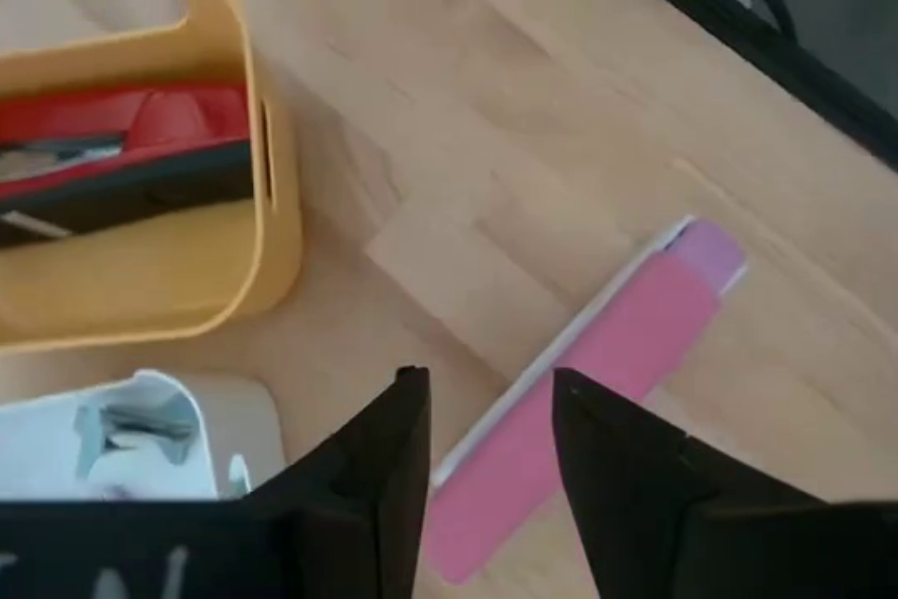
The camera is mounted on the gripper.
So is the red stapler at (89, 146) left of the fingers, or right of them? Left
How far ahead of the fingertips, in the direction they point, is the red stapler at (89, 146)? ~16.8 centimetres
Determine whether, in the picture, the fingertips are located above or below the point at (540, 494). Above
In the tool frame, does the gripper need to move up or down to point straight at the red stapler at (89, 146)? Up
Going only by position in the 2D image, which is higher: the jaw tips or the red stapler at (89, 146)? The red stapler at (89, 146)
